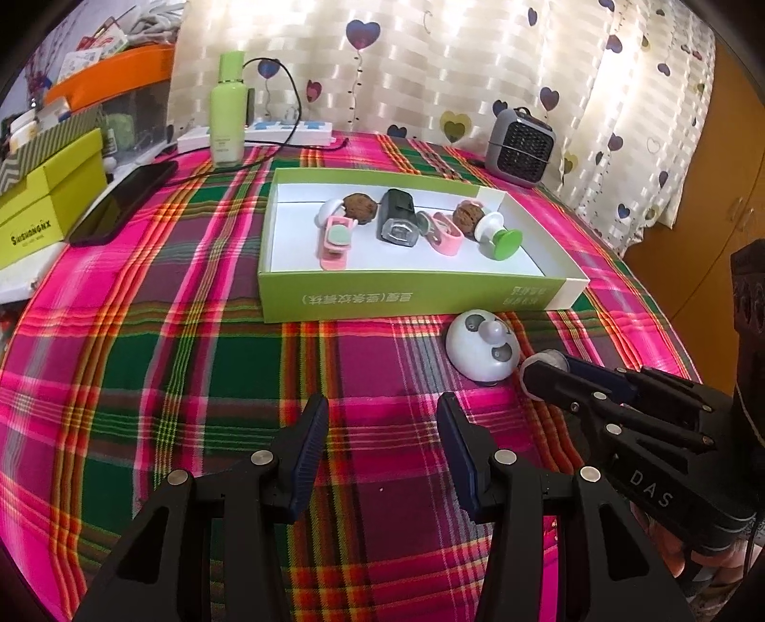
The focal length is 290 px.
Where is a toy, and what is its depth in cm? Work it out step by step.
Location: (483, 352)
Endpoints: (462, 375), (501, 320)
Apparent span = √((501 - 462)² + (375 - 320)²) = 67 px
Actual span ≈ 3.8 cm
Depth = focal length × actual span / apparent span = 290 × 3.8 / 67 = 16.4 cm
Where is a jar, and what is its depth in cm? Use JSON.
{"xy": [545, 360], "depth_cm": 14.3}
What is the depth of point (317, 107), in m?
0.444
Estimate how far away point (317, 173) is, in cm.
22.9
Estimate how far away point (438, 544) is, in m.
0.098
